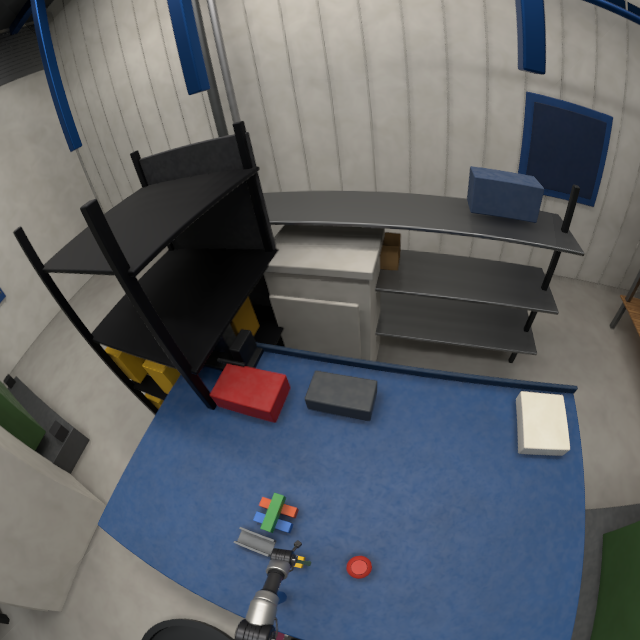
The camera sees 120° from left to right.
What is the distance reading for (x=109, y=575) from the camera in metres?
1.579

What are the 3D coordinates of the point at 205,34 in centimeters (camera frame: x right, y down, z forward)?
(-136.6, -340.6, 233.4)

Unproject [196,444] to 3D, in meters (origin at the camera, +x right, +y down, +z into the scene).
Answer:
(-0.712, 0.718, 1.569)

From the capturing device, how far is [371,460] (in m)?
1.407

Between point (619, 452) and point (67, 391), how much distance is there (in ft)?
21.566

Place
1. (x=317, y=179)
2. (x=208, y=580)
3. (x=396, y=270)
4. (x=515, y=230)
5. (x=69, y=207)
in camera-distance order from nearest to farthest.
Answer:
1. (x=208, y=580)
2. (x=515, y=230)
3. (x=396, y=270)
4. (x=317, y=179)
5. (x=69, y=207)

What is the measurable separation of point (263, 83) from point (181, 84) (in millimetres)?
1322

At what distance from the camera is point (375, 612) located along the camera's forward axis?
2.835 ft

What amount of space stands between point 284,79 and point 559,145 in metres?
3.344

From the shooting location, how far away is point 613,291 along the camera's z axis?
315.0cm

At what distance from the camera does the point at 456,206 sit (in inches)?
79.02

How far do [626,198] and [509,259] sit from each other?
80.48 inches

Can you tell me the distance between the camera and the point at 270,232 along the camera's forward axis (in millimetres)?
2124

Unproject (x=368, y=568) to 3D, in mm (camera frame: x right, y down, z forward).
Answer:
(203, 1041, 976)

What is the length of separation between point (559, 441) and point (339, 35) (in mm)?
4083

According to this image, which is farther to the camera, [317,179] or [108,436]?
[317,179]

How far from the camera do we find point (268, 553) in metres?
1.111

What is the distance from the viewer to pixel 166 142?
3873 mm

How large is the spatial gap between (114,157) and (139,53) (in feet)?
6.965

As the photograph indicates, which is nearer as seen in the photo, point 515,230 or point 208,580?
point 208,580

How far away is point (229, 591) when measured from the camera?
0.976 meters

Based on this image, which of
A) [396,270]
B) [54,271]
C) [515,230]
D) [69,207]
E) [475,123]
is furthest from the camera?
[69,207]
